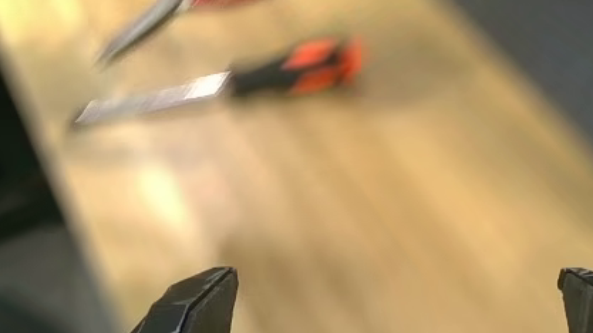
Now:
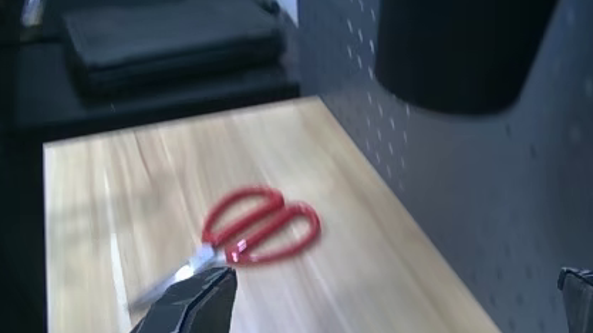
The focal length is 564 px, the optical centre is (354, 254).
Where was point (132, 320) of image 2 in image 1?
[108, 66]
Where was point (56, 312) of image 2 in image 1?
[19, 63]
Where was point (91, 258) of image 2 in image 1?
[39, 6]
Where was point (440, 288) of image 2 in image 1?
[420, 18]
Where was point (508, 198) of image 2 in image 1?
out of view
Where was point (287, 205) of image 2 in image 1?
out of view
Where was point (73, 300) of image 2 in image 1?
[34, 51]
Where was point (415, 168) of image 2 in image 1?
out of view
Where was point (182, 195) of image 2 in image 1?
out of view
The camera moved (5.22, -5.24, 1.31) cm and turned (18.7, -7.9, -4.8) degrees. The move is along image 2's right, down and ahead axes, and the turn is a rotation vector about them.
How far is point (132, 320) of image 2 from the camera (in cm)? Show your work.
Same point in image 1: (108, 66)
Lens distortion: small
With the camera's turn undone = (108, 66) rotated by (-18.7, 7.9, 4.8) degrees = (214, 246)
Parallax in x = 214 − 132 = 82 px
Pixels from centre = 214 − 354 = -140 px
Depth = (focal length × move right − pixels from centre × move ahead) / parallax = (564 × 5.22 − (-140) × 1.31) / 82 = (2944.08 − (-183.4)) / 82 = 3127.48 / 82 = 38.1 cm
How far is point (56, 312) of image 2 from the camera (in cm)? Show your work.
Same point in image 1: (19, 63)
Lens distortion: small
With the camera's turn undone = (19, 63) rotated by (-18.7, 7.9, 4.8) degrees = (140, 239)
Parallax in x = 140 − 56 = 84 px
Pixels from centre = 140 − 354 = -214 px
Depth = (focal length × move right − pixels from centre × move ahead) / parallax = (564 × 5.22 − (-214) × 1.31) / 84 = (2944.08 − (-280.34)) / 84 = 3224.42 / 84 = 38.4 cm
